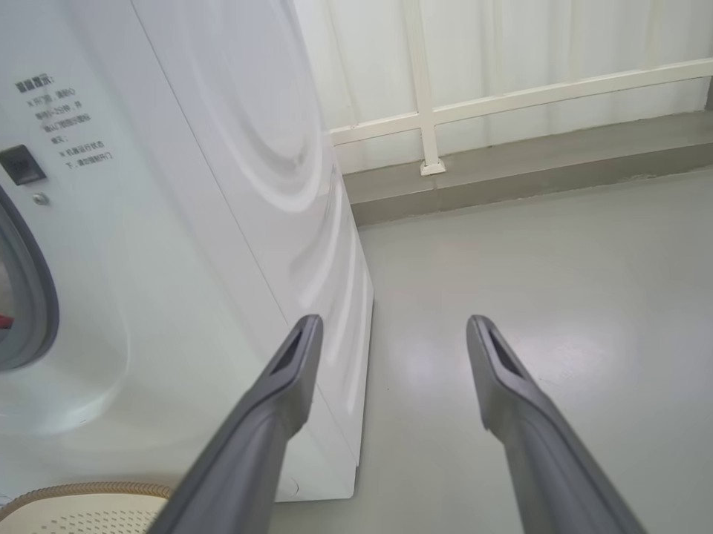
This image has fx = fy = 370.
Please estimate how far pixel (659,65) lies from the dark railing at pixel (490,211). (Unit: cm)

I'd need a view that shows the dark railing, and this one doesn't.

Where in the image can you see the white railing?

(578,88)

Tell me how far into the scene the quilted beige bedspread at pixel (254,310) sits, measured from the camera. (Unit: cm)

I can't spot any quilted beige bedspread.

